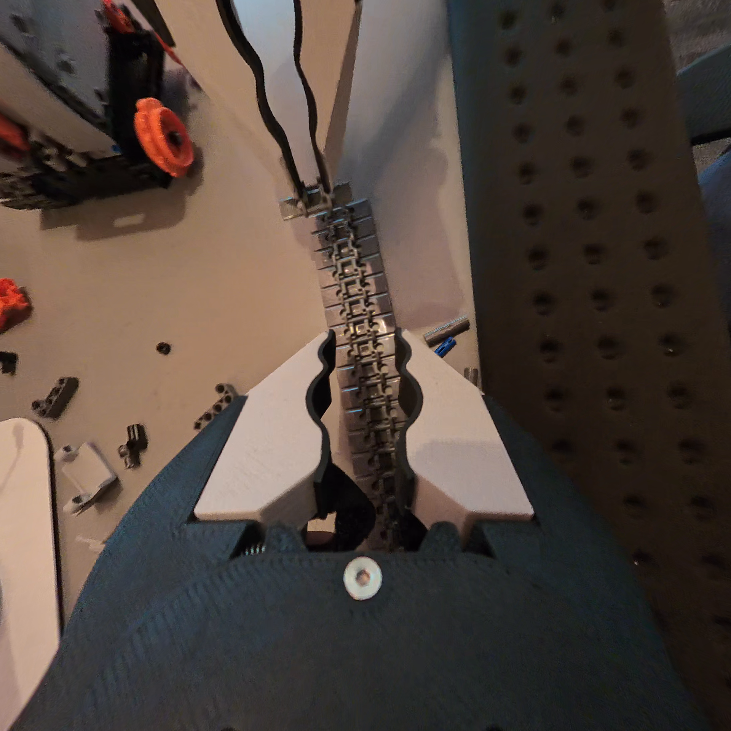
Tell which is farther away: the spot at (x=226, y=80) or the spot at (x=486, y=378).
the spot at (x=486, y=378)

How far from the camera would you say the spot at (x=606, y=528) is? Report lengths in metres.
~0.060m

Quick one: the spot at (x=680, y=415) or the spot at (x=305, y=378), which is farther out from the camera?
the spot at (x=680, y=415)

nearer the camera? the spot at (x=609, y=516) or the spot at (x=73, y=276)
the spot at (x=609, y=516)

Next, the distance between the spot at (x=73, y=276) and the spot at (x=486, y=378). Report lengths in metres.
~0.293m

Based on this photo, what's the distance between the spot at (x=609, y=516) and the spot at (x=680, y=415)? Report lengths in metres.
~0.050m

